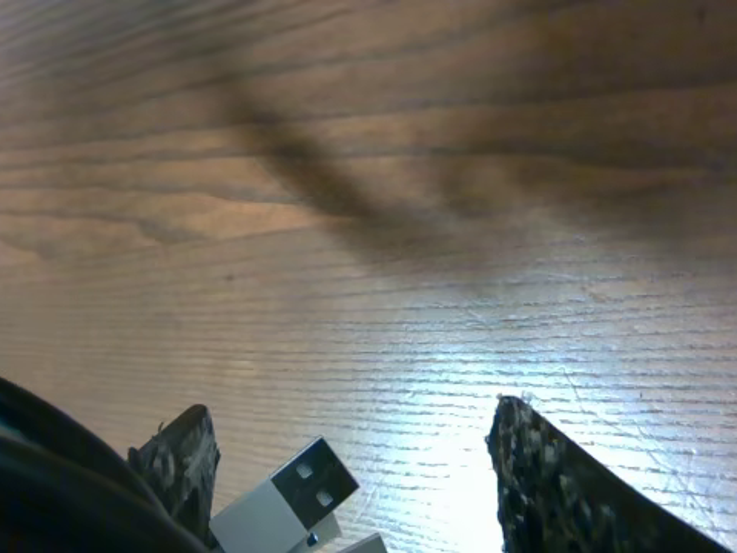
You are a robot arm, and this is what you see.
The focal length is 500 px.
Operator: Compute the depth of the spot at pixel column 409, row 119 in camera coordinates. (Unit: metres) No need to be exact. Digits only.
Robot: 0.16
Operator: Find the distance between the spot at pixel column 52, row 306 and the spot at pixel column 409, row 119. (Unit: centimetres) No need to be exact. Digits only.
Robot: 21
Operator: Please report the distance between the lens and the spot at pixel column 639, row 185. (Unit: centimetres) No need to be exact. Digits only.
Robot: 14
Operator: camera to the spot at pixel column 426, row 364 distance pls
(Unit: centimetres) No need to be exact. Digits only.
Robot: 17
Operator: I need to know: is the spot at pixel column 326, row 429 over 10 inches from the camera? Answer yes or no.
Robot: No
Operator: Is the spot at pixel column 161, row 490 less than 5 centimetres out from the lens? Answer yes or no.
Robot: No
